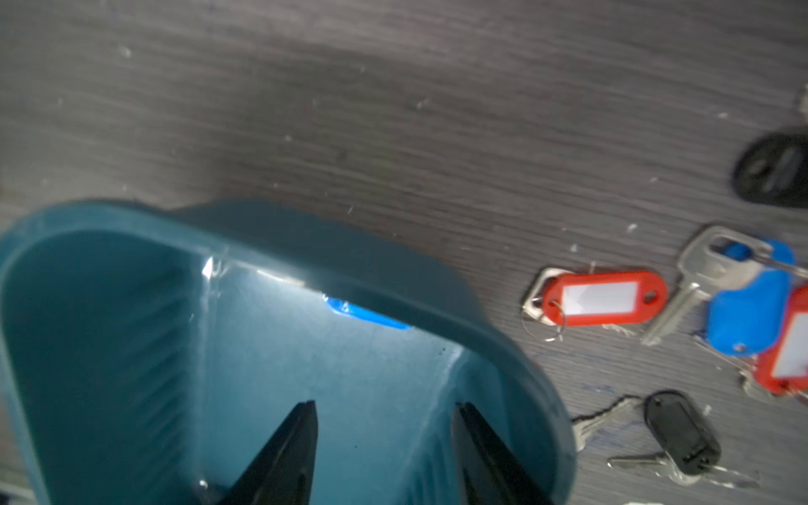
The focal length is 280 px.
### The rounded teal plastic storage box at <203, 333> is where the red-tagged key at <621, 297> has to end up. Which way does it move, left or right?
Left.

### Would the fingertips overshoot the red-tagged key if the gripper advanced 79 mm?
Yes.

